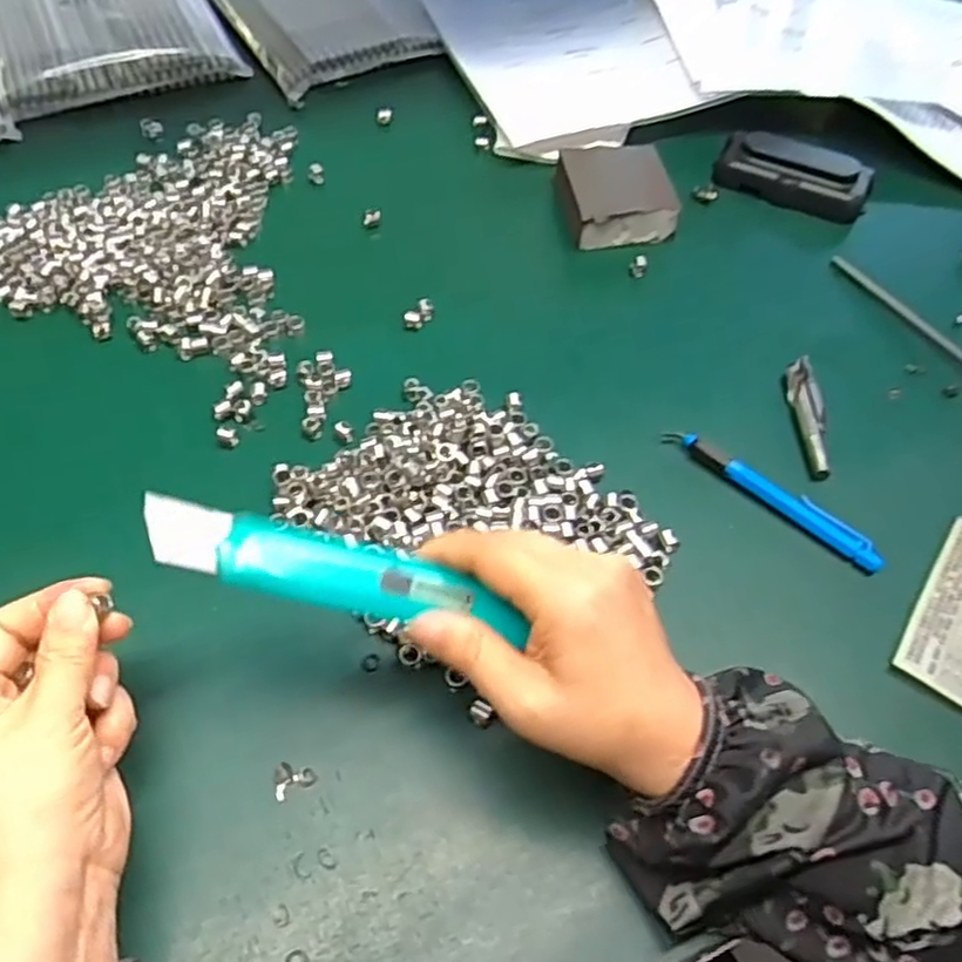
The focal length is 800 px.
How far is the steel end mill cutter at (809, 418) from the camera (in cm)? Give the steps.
Edges: (792, 362), (828, 477)
True size parallel to the image plane ≈ 6.9 cm
Size in pixels = √((828 − 792)² + (477 − 362)²) = 121 px
Depth = focal length × true size ÷ size in pixels = 800 × 6.9 ÷ 121 = 45.6 cm
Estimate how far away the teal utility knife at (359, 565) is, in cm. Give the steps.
Edges: (145, 527), (525, 618)
True size parallel to the image plane ≈ 14.6 cm
Size in pixels = √((525 − 145)² + (618 − 527)²) = 391 px
Depth = focal length × true size ÷ size in pixels = 800 × 14.6 ÷ 391 = 29.9 cm
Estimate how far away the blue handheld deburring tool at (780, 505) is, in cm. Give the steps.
Edges: (678, 433), (883, 567)
True size parallel to the image plane ≈ 12.9 cm
Size in pixels = √((883 − 678)² + (567 − 433)²) = 245 px
Depth = focal length × true size ÷ size in pixels = 800 × 12.9 ÷ 245 = 42.1 cm
